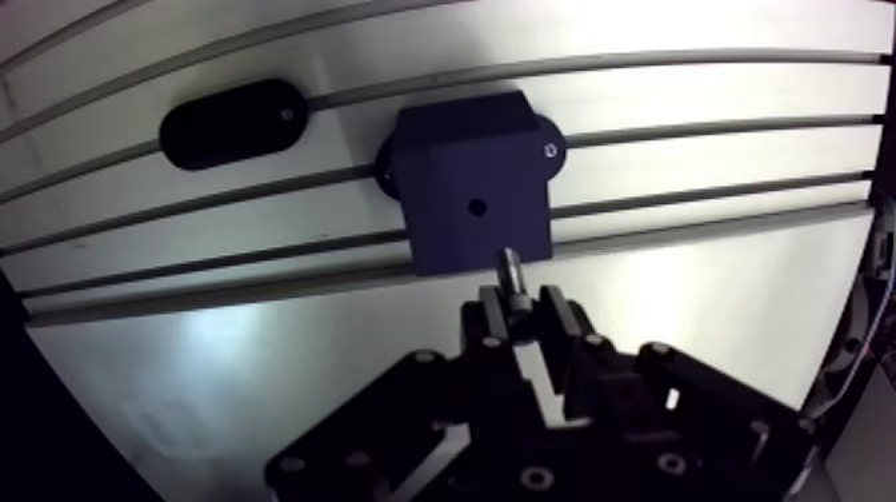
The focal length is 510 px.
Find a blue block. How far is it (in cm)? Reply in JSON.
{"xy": [454, 152], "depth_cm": 23.9}
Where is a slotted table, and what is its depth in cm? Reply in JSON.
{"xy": [692, 334], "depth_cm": 38.3}
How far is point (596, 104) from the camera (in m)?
0.292
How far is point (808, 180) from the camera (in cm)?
31.6
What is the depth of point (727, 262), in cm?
34.5
